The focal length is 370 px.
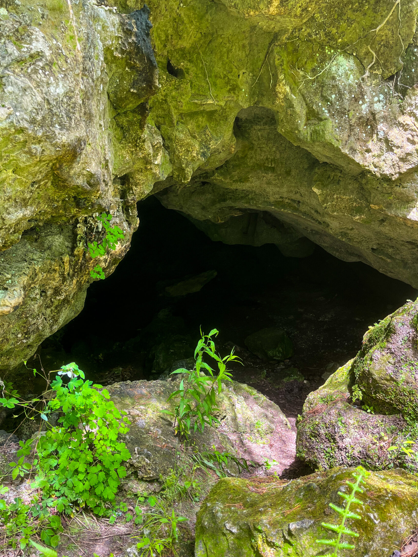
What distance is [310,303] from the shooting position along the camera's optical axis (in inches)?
318

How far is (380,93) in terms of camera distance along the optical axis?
11.7 ft

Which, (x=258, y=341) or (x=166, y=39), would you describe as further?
(x=258, y=341)

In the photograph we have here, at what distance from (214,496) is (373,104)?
360 cm

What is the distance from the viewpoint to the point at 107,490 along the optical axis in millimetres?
2146

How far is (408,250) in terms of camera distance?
496 centimetres

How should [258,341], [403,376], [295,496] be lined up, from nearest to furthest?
[295,496], [403,376], [258,341]

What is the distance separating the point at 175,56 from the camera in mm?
3381

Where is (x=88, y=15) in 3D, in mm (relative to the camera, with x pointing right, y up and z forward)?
(-716, 1571, 2232)

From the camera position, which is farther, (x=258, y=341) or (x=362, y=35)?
(x=258, y=341)

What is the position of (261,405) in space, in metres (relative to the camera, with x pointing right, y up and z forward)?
(0.58, -1.40, 4.10)

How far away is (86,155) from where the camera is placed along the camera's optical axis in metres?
2.28

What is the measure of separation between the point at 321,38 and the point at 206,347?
9.81 feet

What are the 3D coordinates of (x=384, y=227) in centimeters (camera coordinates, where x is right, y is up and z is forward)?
(211, 61, 453)

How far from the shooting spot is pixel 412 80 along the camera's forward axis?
3.54 meters

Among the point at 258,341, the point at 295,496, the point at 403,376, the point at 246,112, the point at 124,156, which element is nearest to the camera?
the point at 295,496

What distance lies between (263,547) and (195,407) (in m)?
1.54

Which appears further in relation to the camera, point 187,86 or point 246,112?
point 246,112

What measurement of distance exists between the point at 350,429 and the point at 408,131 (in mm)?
2769

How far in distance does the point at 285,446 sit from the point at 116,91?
11.1 ft

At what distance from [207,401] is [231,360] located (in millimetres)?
4040

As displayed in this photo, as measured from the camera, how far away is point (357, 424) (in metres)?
2.62

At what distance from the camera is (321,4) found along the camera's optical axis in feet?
10.7
